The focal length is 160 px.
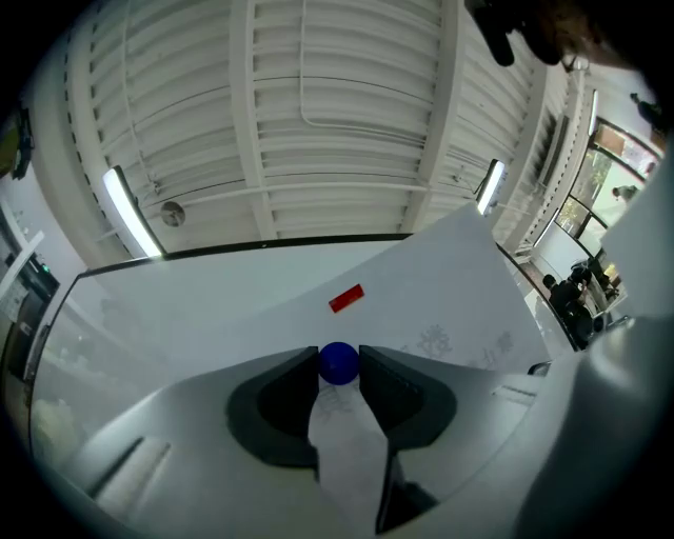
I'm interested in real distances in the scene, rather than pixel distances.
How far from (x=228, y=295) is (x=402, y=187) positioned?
1411 mm

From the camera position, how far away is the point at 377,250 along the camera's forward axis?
9.45 inches

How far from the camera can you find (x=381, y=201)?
151.4 centimetres

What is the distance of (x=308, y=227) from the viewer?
5.191 feet

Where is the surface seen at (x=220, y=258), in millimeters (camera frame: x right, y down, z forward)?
(-181, -16, 216)

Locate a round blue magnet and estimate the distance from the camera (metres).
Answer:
(337,362), 0.094 metres

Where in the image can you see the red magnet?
[348,298]

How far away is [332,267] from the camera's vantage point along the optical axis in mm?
214

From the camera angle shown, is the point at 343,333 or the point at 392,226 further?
the point at 392,226

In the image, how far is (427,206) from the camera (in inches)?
55.84

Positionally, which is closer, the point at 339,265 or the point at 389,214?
the point at 339,265

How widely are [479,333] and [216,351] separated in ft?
0.986

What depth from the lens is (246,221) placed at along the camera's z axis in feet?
4.486

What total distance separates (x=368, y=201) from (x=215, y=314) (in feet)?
5.188

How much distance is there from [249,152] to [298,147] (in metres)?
0.382

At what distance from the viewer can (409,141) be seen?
1113mm

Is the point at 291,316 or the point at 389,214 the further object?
the point at 389,214

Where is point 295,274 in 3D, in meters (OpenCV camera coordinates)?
(-0.054, 0.008, 0.206)

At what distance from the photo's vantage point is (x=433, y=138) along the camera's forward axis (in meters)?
1.046
